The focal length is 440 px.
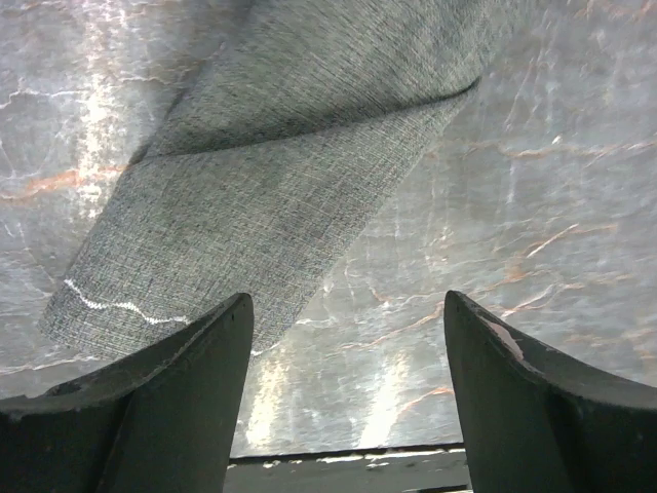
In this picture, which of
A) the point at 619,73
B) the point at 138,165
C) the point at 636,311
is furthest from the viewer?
the point at 636,311

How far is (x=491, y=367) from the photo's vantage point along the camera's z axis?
0.097 m

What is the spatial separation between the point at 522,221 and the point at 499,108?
65 millimetres

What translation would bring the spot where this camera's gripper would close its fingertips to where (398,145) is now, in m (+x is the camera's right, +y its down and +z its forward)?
(0.022, -0.059, 0.027)

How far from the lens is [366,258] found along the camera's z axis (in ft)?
0.717

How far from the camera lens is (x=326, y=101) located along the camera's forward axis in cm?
16.5

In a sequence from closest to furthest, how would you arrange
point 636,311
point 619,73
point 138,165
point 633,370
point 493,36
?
point 138,165
point 493,36
point 619,73
point 636,311
point 633,370

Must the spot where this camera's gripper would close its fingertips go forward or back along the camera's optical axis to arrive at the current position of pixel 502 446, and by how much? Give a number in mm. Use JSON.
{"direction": "back", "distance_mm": 60}

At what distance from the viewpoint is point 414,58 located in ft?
0.544

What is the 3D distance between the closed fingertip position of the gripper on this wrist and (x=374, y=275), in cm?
7.7

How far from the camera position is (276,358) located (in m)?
0.232

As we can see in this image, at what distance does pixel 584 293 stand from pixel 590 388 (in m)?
0.236

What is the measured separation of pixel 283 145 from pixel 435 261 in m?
0.109

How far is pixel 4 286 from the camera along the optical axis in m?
0.181

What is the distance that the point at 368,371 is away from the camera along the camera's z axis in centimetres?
25.3

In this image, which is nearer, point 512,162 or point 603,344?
point 512,162

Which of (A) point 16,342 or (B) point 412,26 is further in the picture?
(A) point 16,342

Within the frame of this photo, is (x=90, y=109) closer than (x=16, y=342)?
Yes

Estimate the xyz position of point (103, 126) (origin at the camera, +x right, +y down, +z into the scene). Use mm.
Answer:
(-81, -43, 164)

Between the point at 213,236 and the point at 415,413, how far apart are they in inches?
7.27

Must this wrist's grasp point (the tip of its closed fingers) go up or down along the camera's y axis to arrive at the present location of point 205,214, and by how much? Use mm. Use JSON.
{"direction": "up", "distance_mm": 31}

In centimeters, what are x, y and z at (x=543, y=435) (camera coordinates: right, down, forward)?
(3.5, 3.1, 7.0)

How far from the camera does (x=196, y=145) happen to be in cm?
15.9

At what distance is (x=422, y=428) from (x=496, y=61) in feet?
0.738

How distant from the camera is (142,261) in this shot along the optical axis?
167mm

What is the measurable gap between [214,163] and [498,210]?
14.5 cm

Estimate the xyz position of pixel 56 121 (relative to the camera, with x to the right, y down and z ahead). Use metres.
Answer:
(-0.095, -0.044, 0.160)
